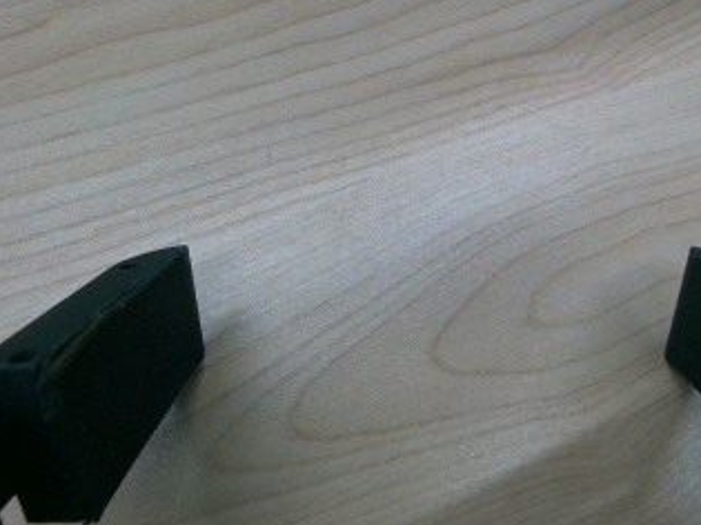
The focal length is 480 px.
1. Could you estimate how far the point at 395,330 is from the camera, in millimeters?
approximately 119 mm
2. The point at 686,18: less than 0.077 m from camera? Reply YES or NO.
NO
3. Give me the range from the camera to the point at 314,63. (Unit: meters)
approximately 0.153 m
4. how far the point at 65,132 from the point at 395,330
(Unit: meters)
approximately 0.115 m
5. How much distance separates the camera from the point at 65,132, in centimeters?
approximately 15.0 cm
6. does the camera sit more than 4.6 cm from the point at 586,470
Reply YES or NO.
YES
